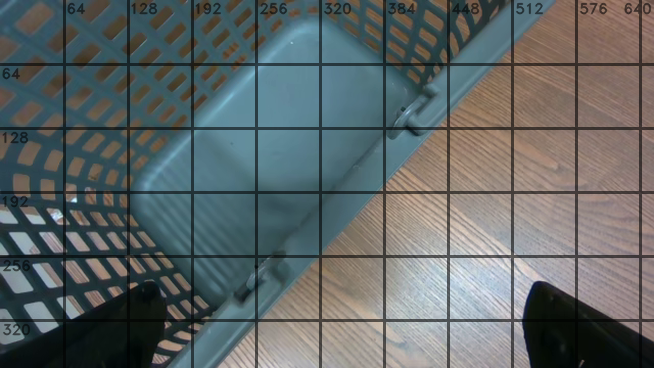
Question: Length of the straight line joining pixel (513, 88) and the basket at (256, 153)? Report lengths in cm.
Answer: 34.6

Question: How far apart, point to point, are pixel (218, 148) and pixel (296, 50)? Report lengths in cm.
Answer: 17.1

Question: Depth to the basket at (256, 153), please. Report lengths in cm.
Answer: 43.6

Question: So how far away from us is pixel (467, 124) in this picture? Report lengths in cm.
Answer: 42.8

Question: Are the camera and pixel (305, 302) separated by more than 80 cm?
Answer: Nope.

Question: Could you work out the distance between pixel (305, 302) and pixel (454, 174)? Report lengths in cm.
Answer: 24.3

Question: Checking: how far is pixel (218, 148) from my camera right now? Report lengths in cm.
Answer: 44.3

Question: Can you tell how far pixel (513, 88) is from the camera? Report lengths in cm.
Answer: 43.0

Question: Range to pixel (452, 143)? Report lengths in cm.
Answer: 42.6

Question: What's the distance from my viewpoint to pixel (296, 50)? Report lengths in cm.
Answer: 45.5

